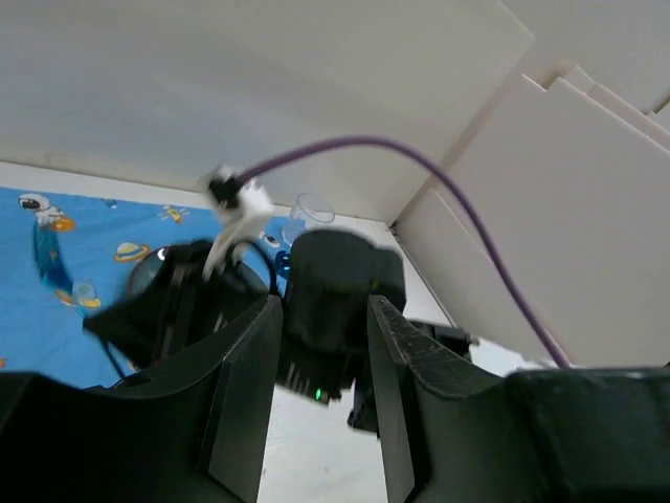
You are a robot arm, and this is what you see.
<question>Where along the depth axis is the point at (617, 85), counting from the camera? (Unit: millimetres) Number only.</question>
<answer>1111</answer>
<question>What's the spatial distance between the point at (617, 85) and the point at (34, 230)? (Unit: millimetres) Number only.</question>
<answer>1374</answer>
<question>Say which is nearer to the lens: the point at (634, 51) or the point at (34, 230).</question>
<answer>point at (34, 230)</answer>
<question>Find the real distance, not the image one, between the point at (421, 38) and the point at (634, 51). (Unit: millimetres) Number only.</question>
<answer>690</answer>
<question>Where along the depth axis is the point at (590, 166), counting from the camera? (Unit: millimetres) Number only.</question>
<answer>795</answer>
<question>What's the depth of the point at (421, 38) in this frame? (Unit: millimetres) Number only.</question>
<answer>732</answer>
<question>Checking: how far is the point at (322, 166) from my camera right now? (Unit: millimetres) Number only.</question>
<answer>872</answer>
